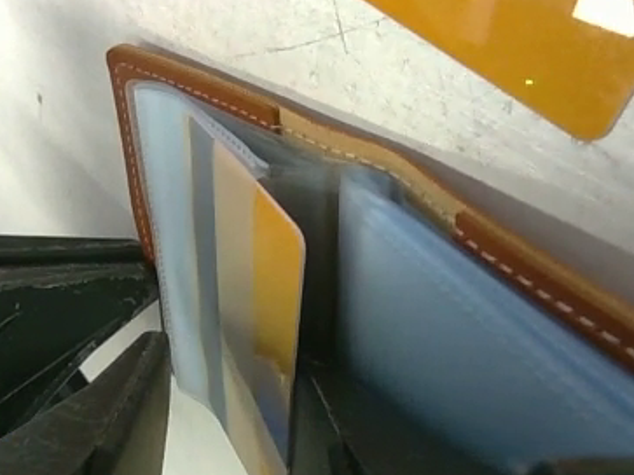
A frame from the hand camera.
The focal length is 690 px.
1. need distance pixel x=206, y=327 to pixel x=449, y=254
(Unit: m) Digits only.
0.079
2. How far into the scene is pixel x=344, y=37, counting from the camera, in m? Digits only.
0.110
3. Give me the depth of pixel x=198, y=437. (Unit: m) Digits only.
0.227
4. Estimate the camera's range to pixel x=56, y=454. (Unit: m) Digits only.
0.077
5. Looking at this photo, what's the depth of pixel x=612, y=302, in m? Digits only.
0.089
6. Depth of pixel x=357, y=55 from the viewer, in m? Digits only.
0.109
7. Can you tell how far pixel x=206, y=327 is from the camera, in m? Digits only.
0.160
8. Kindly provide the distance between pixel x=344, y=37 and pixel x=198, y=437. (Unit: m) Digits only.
0.160
